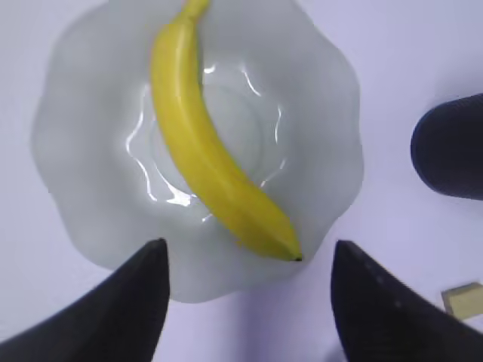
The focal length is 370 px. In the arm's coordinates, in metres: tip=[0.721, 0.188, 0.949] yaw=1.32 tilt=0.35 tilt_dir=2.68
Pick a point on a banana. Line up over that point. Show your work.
Banana: at (260, 226)
Going straight down, the gripper lands at: (232, 213)
Gap right in the image ≈ 0.019 m
Gap up in the image ≈ -0.009 m
Image right, in the arm's axes = (cos(yaw), sin(yaw)) = (cos(1.32), sin(1.32)) = (0.248, 0.969)
Image up, in the arm's axes = (-sin(yaw), cos(yaw)) = (-0.969, 0.248)
Move = gap right × image right + gap up × image up = 0.019 × (0.248, 0.969) + (-0.009) × (-0.969, 0.248) = (0.013, 0.016) m
Goal = tip + move = (0.721, 0.188) + (0.013, 0.016) = (0.734, 0.204) m
Length of the move = √(0.013² + 0.016²) = 0.021 m
Already lined up (within 0.02 m)? 0.021 ≥ 0.02, so no
